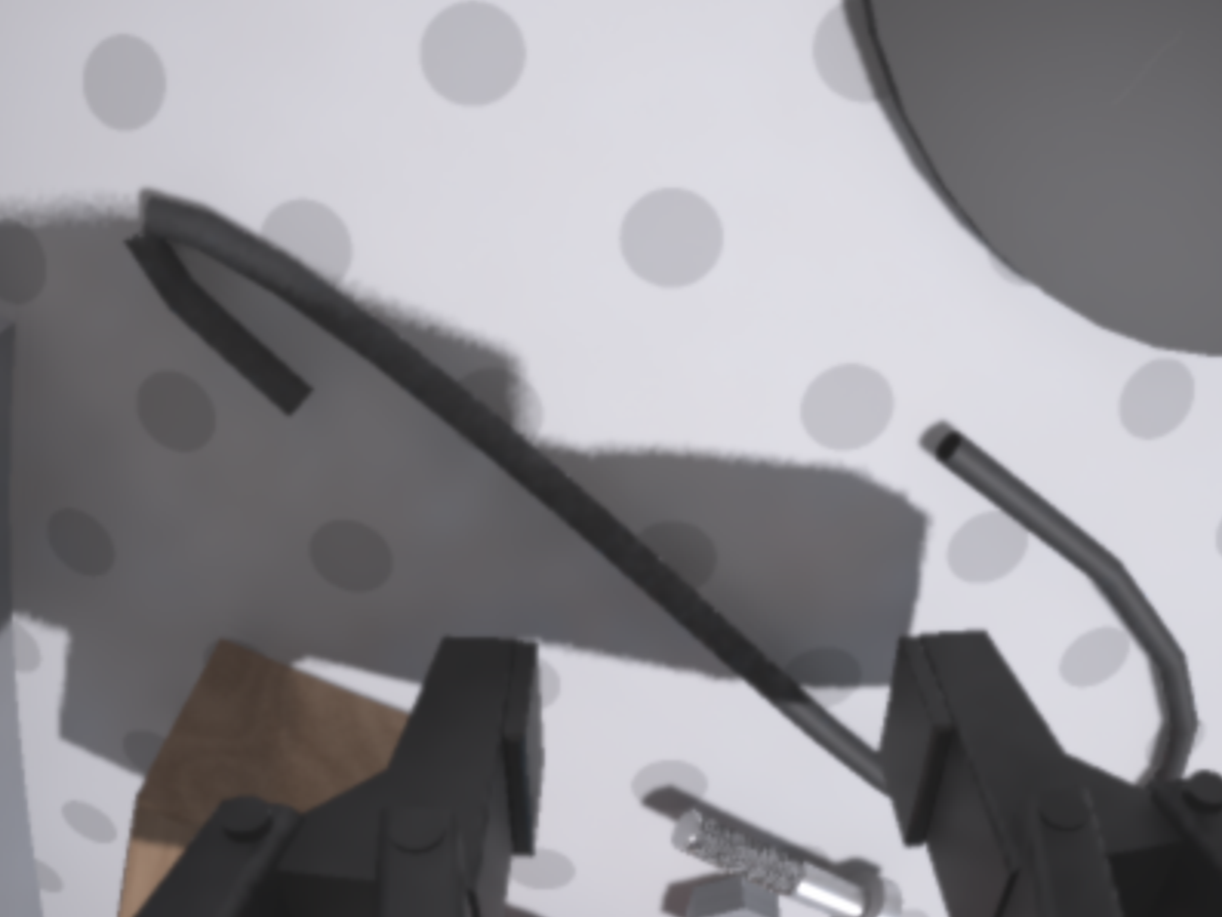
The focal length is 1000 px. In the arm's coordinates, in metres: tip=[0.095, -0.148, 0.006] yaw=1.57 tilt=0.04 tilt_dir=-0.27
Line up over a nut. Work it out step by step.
Nut: at (731, 906)
Spot straight below the gripper: (711, 645)
Offset right in the image ≈ 0.005 m
Offset up in the image ≈ -0.045 m
Image right, in the arm's axes = (cos(yaw), sin(yaw)) = (cos(1.57), sin(1.57)) = (0.001, 1.000)
Image up, in the arm's axes = (-sin(yaw), cos(yaw)) = (-1.000, 0.001)
Move = offset right · image right + offset up · image up = 0.005 · (0.001, 1.000) + (-0.045) · (-1.000, 0.001) = (0.045, 0.005) m
New position = tip + move = (0.095, -0.148) + (0.045, 0.005) = (0.140, -0.143) m
Length of the move = √(0.045² + 0.005²) = 0.045 m
Lined up already (within 0.02 m)? 0.045 ≥ 0.02, so no
